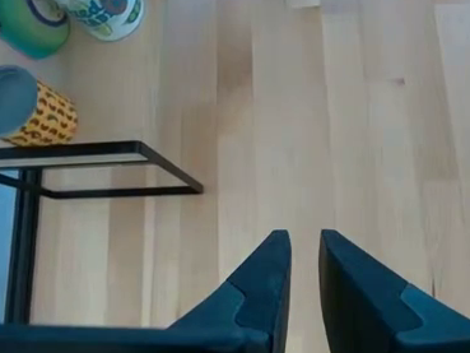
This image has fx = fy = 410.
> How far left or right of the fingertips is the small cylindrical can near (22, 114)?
21.4cm to the left
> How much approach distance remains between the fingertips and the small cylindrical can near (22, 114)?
24.3cm
